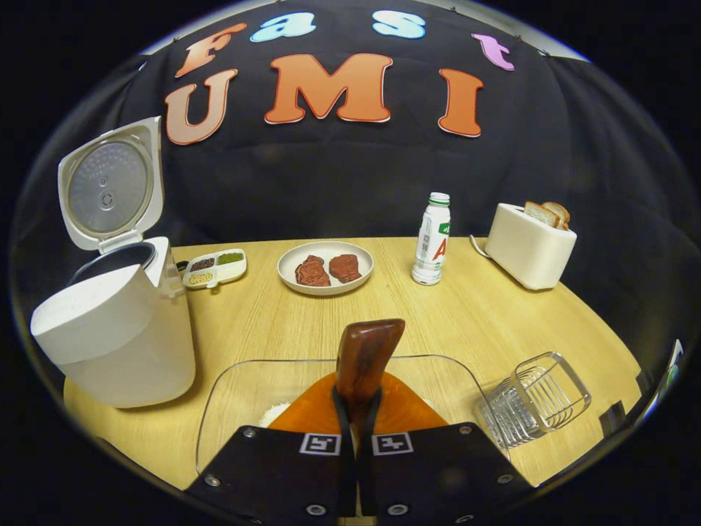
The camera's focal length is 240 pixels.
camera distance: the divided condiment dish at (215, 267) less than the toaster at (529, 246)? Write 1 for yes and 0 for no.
0
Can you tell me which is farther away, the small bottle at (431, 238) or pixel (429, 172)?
I think pixel (429, 172).
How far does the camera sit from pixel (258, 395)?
I'd estimate 0.22 m.
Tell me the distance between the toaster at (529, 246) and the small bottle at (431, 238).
Roughly 0.23 m.
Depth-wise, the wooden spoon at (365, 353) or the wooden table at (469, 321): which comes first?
Closer: the wooden spoon
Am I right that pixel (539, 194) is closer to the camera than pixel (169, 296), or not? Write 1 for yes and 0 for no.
0
